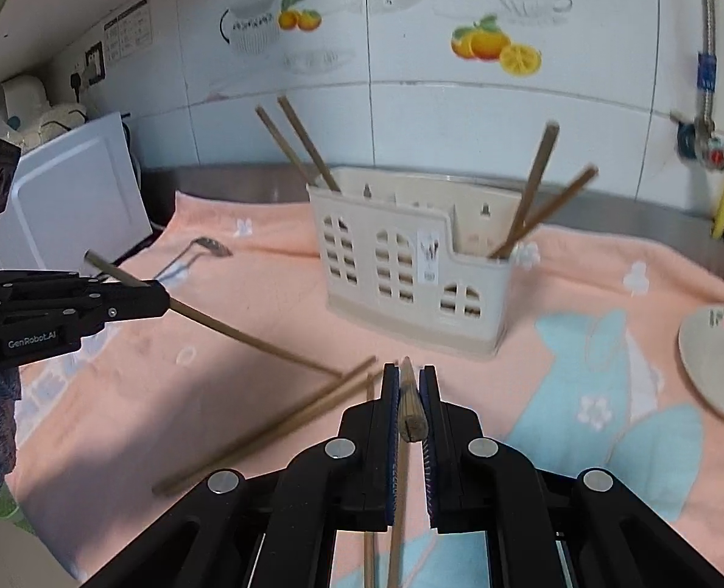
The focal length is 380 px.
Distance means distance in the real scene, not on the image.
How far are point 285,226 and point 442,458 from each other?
477mm

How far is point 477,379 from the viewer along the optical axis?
31.9 centimetres

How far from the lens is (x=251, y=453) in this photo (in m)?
0.277

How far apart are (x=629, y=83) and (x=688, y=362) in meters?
0.297

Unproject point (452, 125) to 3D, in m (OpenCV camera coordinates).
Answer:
(0.101, -0.195, 0.392)

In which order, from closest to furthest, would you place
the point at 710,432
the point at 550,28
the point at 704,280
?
1. the point at 710,432
2. the point at 550,28
3. the point at 704,280

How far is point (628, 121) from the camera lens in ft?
0.977

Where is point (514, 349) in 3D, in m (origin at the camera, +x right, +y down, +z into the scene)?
(0.147, 0.055, 0.341)

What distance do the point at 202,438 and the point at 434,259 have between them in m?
0.251

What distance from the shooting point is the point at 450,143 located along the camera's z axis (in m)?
0.407

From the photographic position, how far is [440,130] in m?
0.401

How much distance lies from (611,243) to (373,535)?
382 mm

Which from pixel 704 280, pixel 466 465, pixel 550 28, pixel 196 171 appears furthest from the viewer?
pixel 196 171

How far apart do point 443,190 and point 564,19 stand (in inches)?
9.28

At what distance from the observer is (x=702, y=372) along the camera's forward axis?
250 millimetres

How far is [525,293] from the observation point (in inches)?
15.87

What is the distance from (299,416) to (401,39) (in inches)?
15.90

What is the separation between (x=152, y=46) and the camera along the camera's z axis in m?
0.471

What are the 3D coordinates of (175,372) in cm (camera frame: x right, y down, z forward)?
(-19.8, 8.2, 35.4)

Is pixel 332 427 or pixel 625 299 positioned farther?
pixel 625 299

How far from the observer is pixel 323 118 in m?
0.450

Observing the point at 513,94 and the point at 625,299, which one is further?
the point at 625,299

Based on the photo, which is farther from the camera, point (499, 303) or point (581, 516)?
point (499, 303)
